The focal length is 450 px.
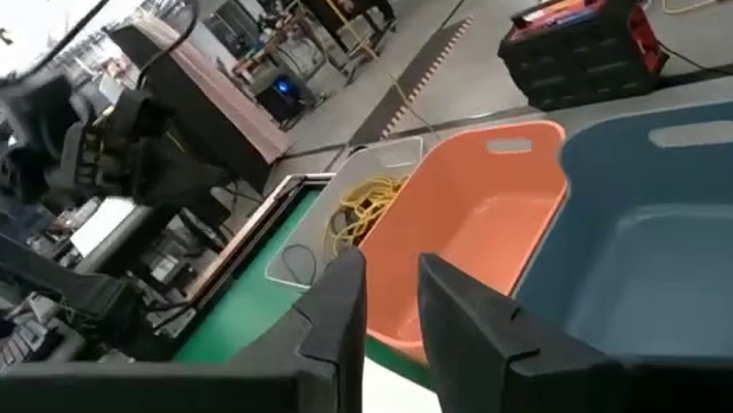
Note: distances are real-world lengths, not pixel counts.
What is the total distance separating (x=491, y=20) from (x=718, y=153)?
3.55m

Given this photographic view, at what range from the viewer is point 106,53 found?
397.2cm

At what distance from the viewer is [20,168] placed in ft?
1.47

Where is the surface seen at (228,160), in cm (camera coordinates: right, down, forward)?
(-130.0, -43.4, 416.1)

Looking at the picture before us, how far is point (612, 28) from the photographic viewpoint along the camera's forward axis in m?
1.61

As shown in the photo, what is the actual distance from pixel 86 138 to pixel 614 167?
42.6 cm

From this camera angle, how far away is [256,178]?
4292mm

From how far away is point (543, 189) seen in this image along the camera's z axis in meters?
0.40

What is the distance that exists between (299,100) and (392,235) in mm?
4994

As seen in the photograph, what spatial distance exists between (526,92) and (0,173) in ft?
6.63

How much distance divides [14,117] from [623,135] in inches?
20.67

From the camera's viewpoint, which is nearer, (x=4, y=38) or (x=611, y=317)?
(x=611, y=317)

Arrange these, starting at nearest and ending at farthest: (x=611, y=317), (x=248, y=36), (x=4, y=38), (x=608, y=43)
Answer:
(x=611, y=317) < (x=608, y=43) < (x=4, y=38) < (x=248, y=36)

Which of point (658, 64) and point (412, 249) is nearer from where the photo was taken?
point (412, 249)

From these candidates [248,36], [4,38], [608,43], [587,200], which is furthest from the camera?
[248,36]

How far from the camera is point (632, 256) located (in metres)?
0.31

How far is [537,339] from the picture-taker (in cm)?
6.6

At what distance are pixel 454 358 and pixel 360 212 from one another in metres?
0.45

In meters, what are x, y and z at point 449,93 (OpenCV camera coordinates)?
(0.554, -0.754, 2.993)

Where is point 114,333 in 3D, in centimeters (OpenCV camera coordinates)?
(-37.2, 18.7, 64.9)

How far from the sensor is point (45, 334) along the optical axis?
96.1 cm

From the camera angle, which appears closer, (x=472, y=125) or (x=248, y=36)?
(x=472, y=125)

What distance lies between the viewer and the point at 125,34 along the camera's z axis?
3835 millimetres
